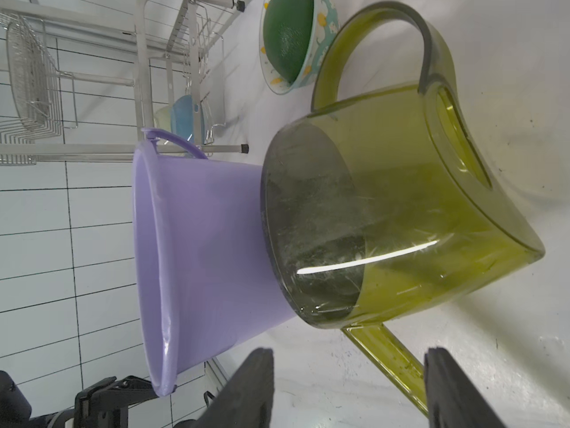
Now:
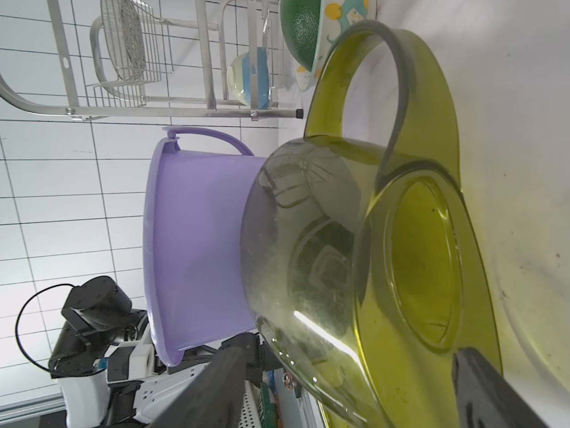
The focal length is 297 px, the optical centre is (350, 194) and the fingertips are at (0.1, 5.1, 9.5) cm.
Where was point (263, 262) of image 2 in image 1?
[313, 192]
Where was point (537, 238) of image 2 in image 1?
[514, 119]
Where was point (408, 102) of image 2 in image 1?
[430, 46]
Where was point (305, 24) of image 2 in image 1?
[287, 38]
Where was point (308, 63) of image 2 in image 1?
[293, 68]
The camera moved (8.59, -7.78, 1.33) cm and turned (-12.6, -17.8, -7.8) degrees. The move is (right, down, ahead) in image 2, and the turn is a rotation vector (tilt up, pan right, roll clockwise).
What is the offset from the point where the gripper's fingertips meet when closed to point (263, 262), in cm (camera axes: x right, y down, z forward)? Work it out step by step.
Same point in image 1: (313, 192)
Lens distortion: small
Without the rotation = (313, 192) rotated by (12.6, 17.8, 7.8) degrees = (412, 126)
Disparity in x = 412 − 263 = 149 px
Pixels from centre = 412 − 350 = 62 px
Depth = (focal length × move right − pixels from centre × move ahead) / disparity = (297 × 8.59 − 62 × 1.33) / 149 = (2551.23 − 82.46) / 149 = 2468.77 / 149 = 16.6 cm
Right of the camera ≈ -4.9 cm
Down from the camera ≈ 3.6 cm
Offset = (right, down, depth) − fingertips = (-4.9, 3.6, 16.6) − (0.1, 5.1, 9.5) = (-5.0, -1.5, 7.1) cm
Would the fingertips close on that exact spot? no
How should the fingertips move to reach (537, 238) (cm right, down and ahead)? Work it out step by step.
Same point in image 1: (514, 119)
Lens distortion: small
Without the rotation = (514, 119) rotated by (12.6, 17.8, 7.8) degrees = (711, 50)
Disparity in y = 50 − 238 = -188 px
Pixels from centre = 50 − 194 = -144 px
Depth = (focal length × move down − pixels from centre × move ahead) / disparity = (297 × (-7.78) − (-144) × 1.33) / (-188) = (-2310.66 − (-191.52)) / (-188) = -2119.14 / (-188) = 11.3 cm
Right of the camera = (x − centre x) × depth / focal length = (537 − 350) × 11.3 / 297 = 7.1 cm
Down from the camera = (y − centre y) × depth / focal length = (238 − 194) × 11.3 / 297 = 1.7 cm
Offset = (right, down, depth) − fingertips = (7.1, 1.7, 11.3) − (0.1, 5.1, 9.5) = (7.0, -3.4, 1.8) cm
Would the fingertips close on that exact spot? no
